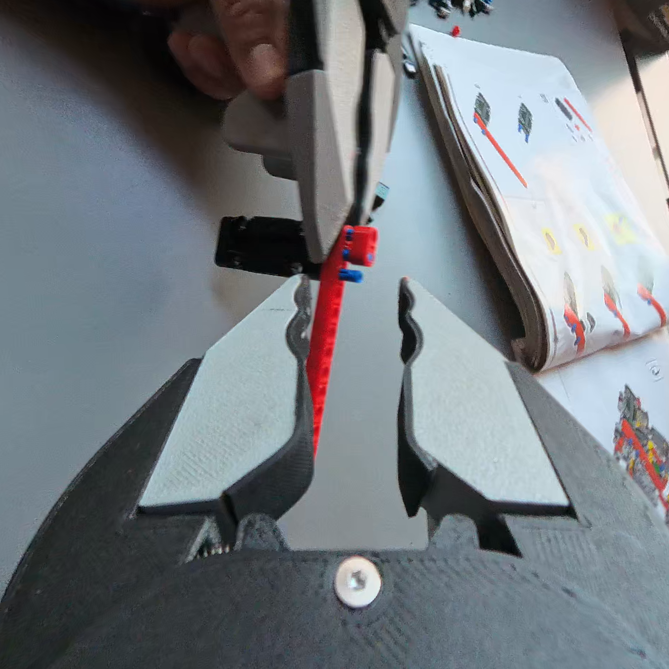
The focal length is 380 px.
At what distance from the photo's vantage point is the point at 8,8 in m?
0.182

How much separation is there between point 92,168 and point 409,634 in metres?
0.215

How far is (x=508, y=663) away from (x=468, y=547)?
1.5 cm

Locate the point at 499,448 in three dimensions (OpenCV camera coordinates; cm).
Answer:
(3.2, 2.1, 7.2)

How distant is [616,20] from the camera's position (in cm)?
43.6

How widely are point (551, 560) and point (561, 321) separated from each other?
0.220 meters

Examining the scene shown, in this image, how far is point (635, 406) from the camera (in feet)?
0.950

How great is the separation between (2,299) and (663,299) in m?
0.429

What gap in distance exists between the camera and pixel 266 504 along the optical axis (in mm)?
70

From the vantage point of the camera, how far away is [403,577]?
0.168 ft

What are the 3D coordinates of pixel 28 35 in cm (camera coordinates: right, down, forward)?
(-14.3, -14.1, 18.3)

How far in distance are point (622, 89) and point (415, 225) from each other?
369 mm

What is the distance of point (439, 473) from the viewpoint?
0.068 meters

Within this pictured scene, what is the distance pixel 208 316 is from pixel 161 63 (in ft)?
0.462

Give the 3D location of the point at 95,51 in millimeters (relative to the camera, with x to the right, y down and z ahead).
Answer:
(-119, -142, 193)

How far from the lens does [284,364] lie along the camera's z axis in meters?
0.093

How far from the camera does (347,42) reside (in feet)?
0.436

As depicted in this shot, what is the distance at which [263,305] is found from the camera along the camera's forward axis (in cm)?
11.8
